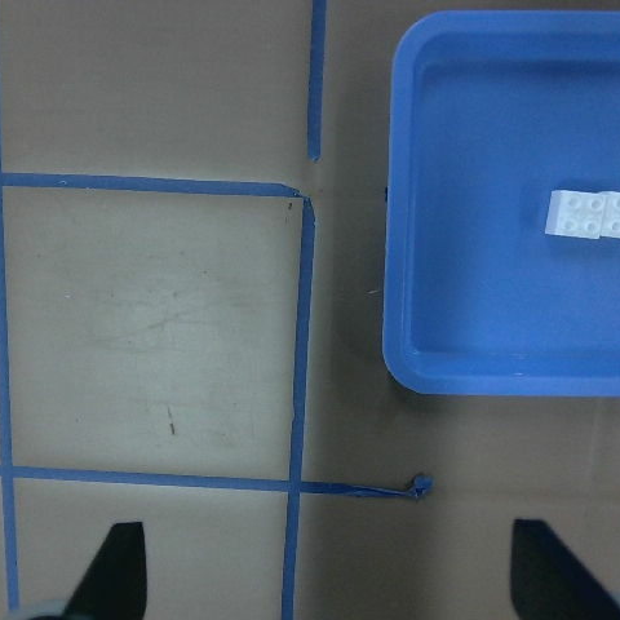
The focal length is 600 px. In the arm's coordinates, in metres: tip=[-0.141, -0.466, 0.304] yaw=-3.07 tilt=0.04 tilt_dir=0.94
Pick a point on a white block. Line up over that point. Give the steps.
White block: pixel (575, 212)
Spot straight below the gripper: (312, 329)
Error right in the picture: about 0.189 m
Error up in the picture: about 0.086 m
Picture right, in the arm's axes = (cos(yaw), sin(yaw)) = (cos(-3.07), sin(-3.07)) = (-0.997, -0.072)
Picture up, in the arm's axes = (-sin(yaw), cos(yaw)) = (0.072, -0.997)
Move = error right * picture right + error up * picture up = 0.189 * (-0.997, -0.072) + 0.086 * (0.072, -0.997) = (-0.182, -0.099) m
Goal = tip + move = (-0.141, -0.466) + (-0.182, -0.099) = (-0.323, -0.565) m
Length of the move = sqrt((-0.182)^2 + (-0.099)^2) = 0.207 m
Lined up before the move (within 0.02 m)? 0.207 >= 0.02, so no
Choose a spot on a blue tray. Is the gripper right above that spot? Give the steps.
Blue tray: pixel (518, 106)
Spot straight below the gripper: (312, 329)
Error right in the picture: about 0.152 m
Error up in the picture: about 0.163 m
Picture right, in the arm's axes = (cos(yaw), sin(yaw)) = (cos(-3.07), sin(-3.07)) = (-0.997, -0.072)
Picture up, in the arm's axes = (-sin(yaw), cos(yaw)) = (0.072, -0.997)
Move = error right * picture right + error up * picture up = 0.152 * (-0.997, -0.072) + 0.163 * (0.072, -0.997) = (-0.140, -0.173) m
Goal = tip + move = (-0.141, -0.466) + (-0.140, -0.173) = (-0.281, -0.639) m
Length of the move = sqrt((-0.140)^2 + (-0.173)^2) = 0.223 m
Lined up (within 0.02 m)? 0.223 >= 0.02, so no
